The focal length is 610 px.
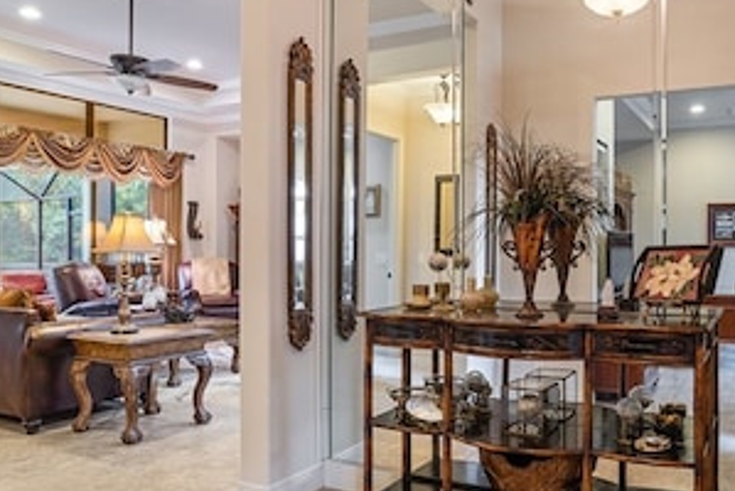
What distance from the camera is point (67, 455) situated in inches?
166

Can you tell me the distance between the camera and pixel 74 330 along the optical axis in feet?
16.2

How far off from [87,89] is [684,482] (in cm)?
820

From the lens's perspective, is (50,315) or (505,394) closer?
(505,394)

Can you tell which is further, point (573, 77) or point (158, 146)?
point (158, 146)

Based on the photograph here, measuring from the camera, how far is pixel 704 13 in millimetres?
2480

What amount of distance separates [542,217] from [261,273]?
1.41 m

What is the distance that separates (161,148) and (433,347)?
7873 millimetres

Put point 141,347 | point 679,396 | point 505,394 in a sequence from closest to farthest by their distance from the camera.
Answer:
point 679,396
point 505,394
point 141,347

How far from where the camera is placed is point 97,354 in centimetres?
467

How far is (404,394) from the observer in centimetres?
275

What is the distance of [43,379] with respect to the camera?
4.86 m

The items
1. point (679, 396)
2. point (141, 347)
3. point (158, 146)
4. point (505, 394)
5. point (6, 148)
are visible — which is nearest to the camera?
point (679, 396)

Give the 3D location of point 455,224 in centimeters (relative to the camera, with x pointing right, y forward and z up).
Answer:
(50, 321, 11)

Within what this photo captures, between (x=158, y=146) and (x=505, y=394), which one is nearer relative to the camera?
(x=505, y=394)

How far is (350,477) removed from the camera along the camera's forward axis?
10.6 ft

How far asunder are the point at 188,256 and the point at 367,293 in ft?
23.1

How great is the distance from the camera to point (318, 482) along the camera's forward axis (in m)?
3.28

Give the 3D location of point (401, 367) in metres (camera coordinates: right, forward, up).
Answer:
(0.19, 2.85, -0.57)

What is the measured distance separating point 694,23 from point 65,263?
854cm

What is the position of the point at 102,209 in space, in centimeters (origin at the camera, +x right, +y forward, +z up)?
(-345, 937, 48)

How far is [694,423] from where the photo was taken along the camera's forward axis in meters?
1.92

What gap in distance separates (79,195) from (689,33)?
8.47 metres
